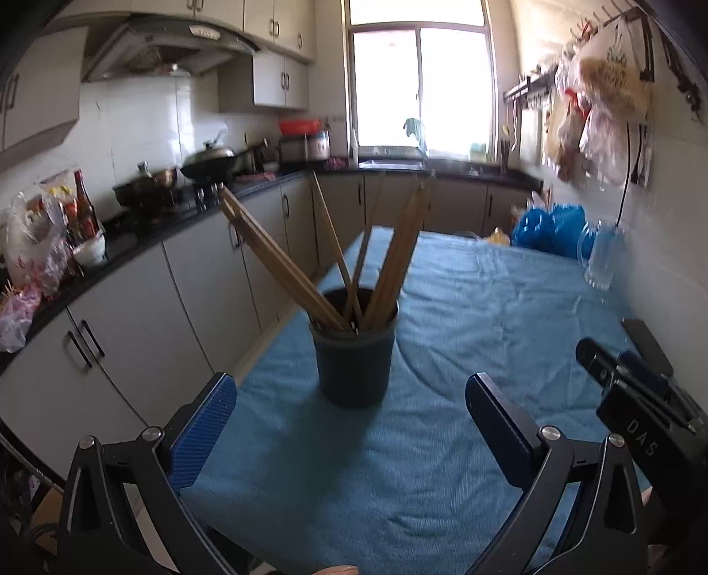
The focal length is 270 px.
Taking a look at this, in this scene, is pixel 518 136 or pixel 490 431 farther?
pixel 518 136

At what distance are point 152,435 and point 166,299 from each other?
0.895 meters

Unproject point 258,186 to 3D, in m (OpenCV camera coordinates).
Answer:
(-0.439, -0.513, 1.158)

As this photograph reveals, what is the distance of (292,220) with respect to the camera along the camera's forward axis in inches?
59.40

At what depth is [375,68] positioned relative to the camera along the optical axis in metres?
1.610

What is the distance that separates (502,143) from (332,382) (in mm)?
2035

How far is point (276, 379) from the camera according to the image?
292mm

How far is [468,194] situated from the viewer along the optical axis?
54.66 inches

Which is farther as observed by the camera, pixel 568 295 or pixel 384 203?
pixel 384 203

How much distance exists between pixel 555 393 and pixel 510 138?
191.0 cm

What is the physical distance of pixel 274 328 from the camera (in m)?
1.483

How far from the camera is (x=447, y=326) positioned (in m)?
0.368

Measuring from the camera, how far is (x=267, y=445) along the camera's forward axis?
0.220 meters

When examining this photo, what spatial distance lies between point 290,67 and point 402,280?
2091mm

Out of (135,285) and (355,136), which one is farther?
(355,136)

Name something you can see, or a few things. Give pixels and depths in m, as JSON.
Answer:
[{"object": "blue cloth", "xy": [442, 354], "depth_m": 0.323}]

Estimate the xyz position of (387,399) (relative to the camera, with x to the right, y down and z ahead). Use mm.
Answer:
(38, 109, 270)

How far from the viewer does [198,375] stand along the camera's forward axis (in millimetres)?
939
